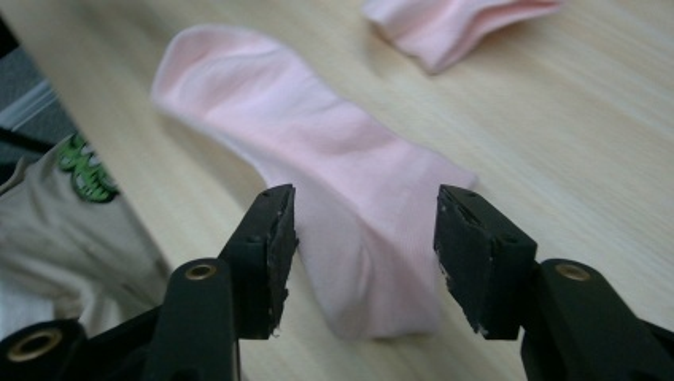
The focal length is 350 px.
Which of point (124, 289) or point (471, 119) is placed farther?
point (124, 289)

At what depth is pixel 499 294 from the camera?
0.071 m

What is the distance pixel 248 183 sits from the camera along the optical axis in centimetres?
16.6

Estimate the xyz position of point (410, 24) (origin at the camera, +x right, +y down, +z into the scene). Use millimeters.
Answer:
(36, -79, 165)

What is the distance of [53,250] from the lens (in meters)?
0.241

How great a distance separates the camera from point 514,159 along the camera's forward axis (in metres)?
0.148

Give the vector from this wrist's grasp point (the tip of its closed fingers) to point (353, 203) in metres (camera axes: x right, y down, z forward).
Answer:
(-0.001, -0.001, 0.035)

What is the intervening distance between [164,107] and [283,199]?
0.418 feet

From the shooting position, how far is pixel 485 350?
0.126 m

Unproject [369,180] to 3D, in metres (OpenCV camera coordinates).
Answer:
(0.015, -0.004, 0.152)

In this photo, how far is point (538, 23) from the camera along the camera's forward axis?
16.8 centimetres

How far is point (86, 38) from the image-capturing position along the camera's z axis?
220mm

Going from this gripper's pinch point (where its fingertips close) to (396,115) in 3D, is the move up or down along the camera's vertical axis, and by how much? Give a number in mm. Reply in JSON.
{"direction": "up", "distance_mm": 42}

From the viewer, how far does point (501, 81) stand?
0.527 feet

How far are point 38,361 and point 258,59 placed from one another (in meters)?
0.156

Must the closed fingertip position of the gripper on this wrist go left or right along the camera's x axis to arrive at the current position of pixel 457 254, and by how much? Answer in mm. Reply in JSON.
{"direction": "right", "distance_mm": 22}

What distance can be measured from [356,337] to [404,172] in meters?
0.070

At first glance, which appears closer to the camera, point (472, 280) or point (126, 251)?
point (472, 280)

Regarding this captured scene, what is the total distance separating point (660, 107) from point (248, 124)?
181mm

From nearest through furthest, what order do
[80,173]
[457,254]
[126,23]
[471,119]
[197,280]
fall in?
[197,280] < [457,254] < [471,119] < [126,23] < [80,173]

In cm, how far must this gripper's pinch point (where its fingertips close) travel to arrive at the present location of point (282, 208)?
3.4

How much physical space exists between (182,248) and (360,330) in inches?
3.53

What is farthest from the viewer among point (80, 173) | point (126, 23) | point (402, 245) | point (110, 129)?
point (80, 173)

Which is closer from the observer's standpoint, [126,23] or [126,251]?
[126,23]

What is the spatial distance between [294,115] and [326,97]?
0.018 m

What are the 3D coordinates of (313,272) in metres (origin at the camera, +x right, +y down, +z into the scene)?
(-0.008, 0.029, 0.124)

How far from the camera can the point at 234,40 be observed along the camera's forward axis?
0.182 m
